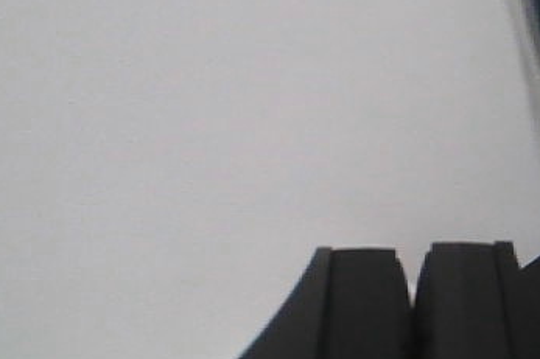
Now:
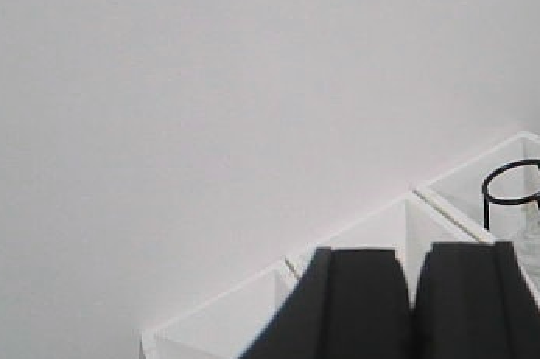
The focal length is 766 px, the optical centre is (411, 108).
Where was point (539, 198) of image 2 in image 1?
hidden
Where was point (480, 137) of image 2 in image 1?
hidden
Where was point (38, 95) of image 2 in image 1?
out of view
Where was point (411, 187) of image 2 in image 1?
hidden
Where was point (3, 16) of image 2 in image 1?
out of view
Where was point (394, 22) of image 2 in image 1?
[234, 176]
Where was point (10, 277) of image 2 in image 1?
out of view
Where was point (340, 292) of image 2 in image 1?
on the gripper
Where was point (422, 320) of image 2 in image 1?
on the gripper
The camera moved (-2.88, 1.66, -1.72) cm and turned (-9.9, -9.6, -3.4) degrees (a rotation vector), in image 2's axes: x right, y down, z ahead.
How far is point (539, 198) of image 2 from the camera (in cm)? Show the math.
Match in image 1: hidden, so can't triangulate
Depth by eye ≈ 74.0 cm
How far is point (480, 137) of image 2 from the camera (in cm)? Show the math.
Match in image 1: hidden, so can't triangulate
Depth by eye ≈ 88.9 cm
